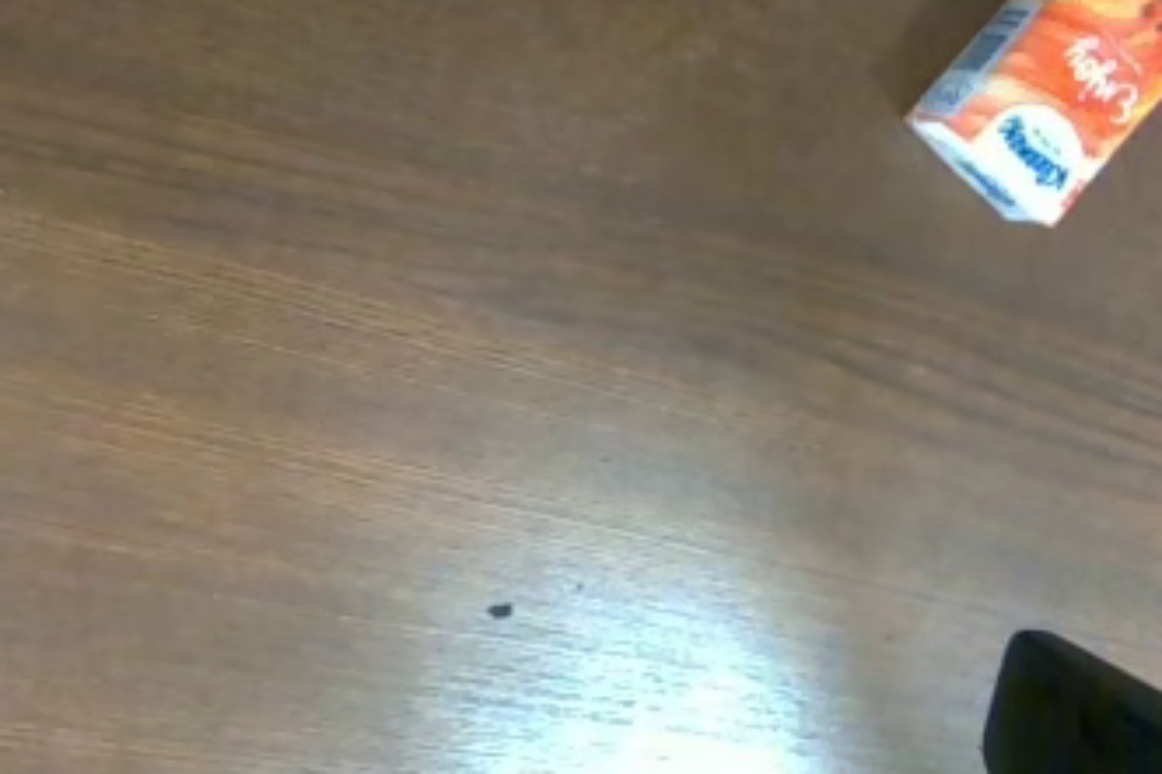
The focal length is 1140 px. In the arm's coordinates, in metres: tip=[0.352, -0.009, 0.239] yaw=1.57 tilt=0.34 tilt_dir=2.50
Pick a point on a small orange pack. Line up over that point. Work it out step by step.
Small orange pack: pixel (1086, 50)
Going straight down, the gripper lands at: (263, 259)
Offset right in the picture ≈ 0.248 m
Offset up in the picture ≈ 0.064 m
Picture right, in the arm's axes = (cos(yaw), sin(yaw)) = (cos(1.57), sin(1.57)) = (0.001, 1.000)
Picture up, in the arm's axes = (-sin(yaw), cos(yaw)) = (-1.000, 0.001)
Move = offset right * picture right + offset up * picture up = 0.248 * (0.001, 1.000) + 0.064 * (-1.000, 0.001) = (-0.064, 0.248) m
New position = tip + move = (0.352, -0.009) + (-0.064, 0.248) = (0.288, 0.239) m
Length of the move = sqrt((-0.064)^2 + 0.248^2) = 0.256 m
Lined up before moving (within 0.02 m)? 0.256 >= 0.02, so no
